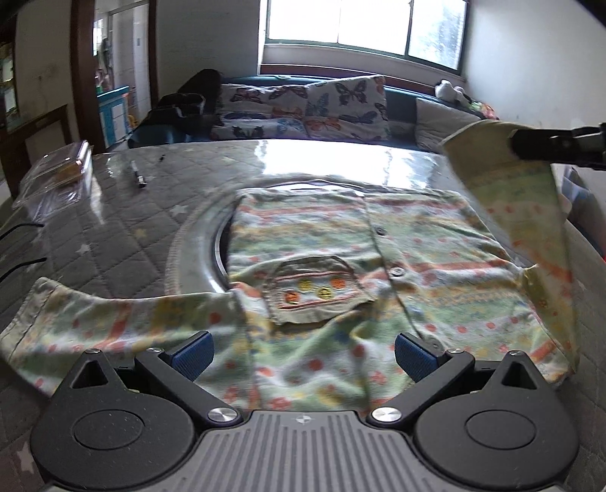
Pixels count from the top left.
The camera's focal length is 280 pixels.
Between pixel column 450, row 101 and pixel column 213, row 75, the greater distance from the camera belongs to pixel column 450, row 101.
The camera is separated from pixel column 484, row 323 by 0.21 m.
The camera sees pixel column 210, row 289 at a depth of 0.23 m.
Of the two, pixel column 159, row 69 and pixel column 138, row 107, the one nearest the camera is pixel column 159, row 69.
